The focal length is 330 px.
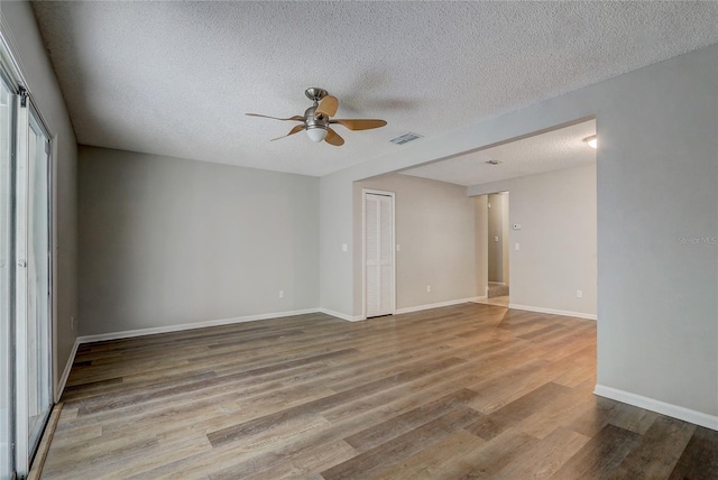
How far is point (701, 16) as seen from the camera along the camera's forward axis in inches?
75.4

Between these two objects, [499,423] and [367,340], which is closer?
[499,423]

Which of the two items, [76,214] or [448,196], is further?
[448,196]

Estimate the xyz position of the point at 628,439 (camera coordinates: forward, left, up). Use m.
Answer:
(2.07, -1.67, -1.23)

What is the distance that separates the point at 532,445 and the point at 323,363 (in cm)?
202

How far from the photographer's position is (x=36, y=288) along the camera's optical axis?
7.75ft

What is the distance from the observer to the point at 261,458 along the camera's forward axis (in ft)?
6.25

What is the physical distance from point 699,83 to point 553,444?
8.37 feet

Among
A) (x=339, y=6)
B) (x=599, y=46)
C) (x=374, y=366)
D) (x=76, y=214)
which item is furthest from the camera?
(x=76, y=214)

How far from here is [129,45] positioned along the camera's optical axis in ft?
7.18

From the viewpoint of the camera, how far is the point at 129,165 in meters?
4.62

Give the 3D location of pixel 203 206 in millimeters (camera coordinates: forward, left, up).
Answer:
(5117, 2383, 507)

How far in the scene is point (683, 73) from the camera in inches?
90.6

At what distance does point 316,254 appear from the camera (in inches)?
247

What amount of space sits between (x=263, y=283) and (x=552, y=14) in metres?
5.03

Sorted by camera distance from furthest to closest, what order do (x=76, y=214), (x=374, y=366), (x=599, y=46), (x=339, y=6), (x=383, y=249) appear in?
(x=383, y=249) → (x=76, y=214) → (x=374, y=366) → (x=599, y=46) → (x=339, y=6)

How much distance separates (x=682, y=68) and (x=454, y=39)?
5.35 ft

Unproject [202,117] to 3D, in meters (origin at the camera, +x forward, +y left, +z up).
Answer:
(3.36, 1.58, 1.24)

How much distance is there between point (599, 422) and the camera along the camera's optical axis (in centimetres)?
227

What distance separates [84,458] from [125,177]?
3774mm

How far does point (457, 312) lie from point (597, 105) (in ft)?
13.6

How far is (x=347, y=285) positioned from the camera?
5613mm

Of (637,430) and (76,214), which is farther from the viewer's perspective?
(76,214)
